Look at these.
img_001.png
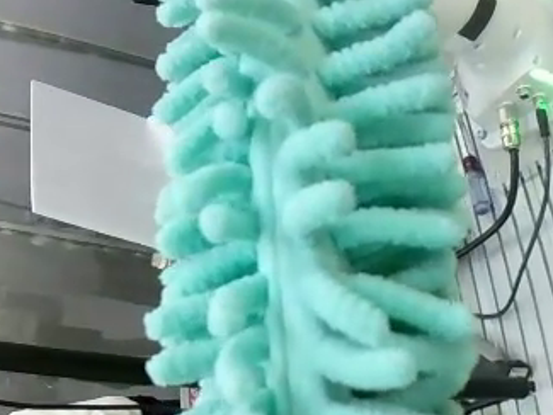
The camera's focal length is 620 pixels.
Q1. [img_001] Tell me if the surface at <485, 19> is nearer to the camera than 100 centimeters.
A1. yep

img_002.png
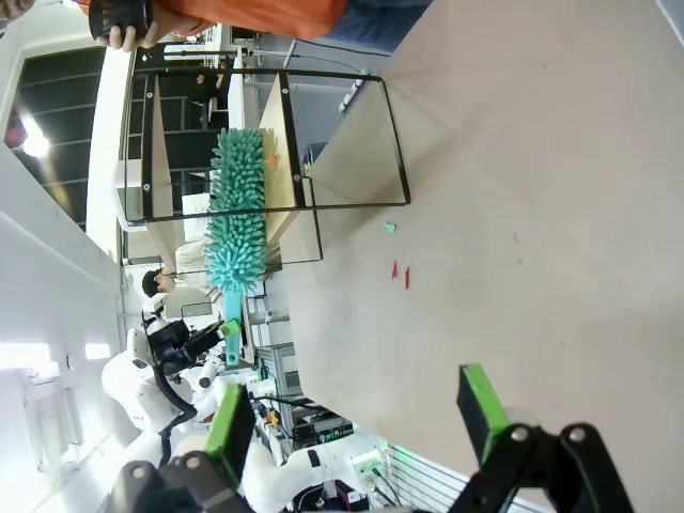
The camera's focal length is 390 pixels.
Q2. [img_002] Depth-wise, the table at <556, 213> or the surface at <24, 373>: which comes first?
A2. the table at <556, 213>

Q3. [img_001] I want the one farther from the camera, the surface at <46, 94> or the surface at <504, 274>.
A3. the surface at <46, 94>

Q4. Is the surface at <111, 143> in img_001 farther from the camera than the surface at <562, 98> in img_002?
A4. yep

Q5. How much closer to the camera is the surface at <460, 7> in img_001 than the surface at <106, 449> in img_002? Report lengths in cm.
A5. 274.7 centimeters

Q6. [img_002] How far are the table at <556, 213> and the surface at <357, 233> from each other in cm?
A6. 41.8 centimeters

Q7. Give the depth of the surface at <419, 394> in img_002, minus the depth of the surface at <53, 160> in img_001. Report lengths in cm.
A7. -20.0 centimeters

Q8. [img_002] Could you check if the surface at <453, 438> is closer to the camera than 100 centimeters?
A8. yep

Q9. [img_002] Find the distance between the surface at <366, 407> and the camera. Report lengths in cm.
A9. 72.2 centimeters

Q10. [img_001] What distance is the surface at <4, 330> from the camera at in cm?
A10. 229.5 centimeters

